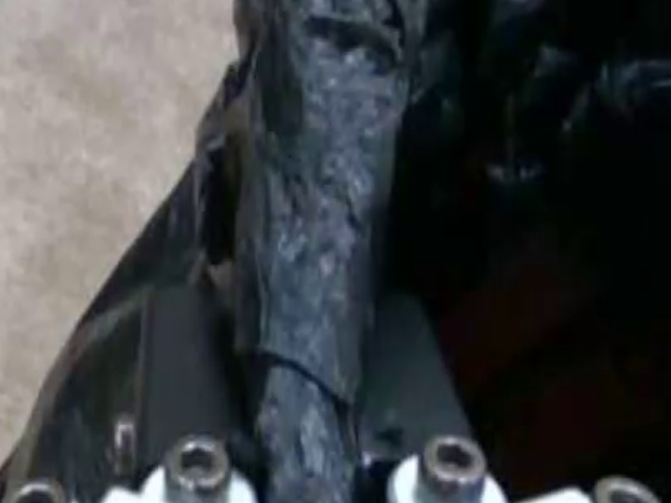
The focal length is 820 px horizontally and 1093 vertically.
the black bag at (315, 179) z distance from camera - 10.7 cm
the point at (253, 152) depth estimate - 11.0 cm
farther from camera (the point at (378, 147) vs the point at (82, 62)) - the point at (82, 62)
